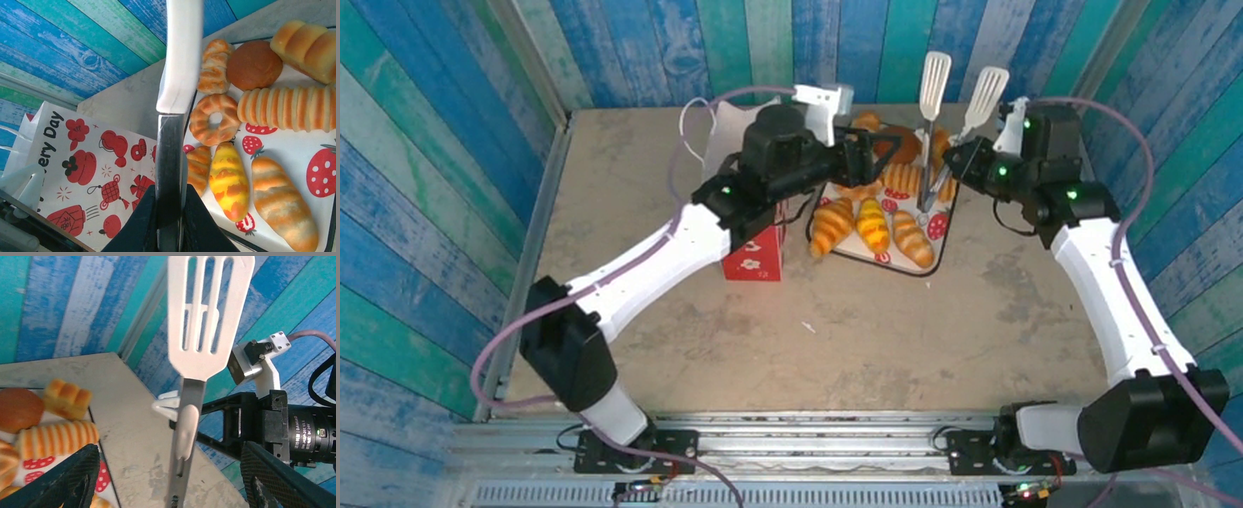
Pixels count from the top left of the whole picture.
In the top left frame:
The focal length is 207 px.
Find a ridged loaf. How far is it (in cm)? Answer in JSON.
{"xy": [286, 107], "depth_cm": 29.5}
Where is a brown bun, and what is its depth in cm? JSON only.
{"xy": [253, 63], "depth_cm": 34.3}
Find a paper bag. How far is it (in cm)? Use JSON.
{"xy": [84, 179], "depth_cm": 32.7}
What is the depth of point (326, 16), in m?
0.34
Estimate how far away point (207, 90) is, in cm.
40.5
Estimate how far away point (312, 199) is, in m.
0.28
